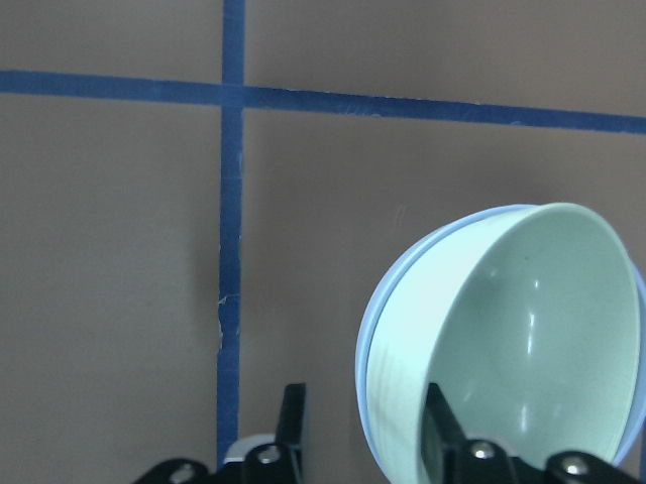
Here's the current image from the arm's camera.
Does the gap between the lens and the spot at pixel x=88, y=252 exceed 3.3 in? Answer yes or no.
Yes

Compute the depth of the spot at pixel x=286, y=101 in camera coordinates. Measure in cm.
22 cm

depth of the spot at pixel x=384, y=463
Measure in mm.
159 mm

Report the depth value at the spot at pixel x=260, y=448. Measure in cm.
11 cm

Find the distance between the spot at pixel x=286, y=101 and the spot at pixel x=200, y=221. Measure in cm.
7 cm

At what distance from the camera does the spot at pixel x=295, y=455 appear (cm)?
12 cm

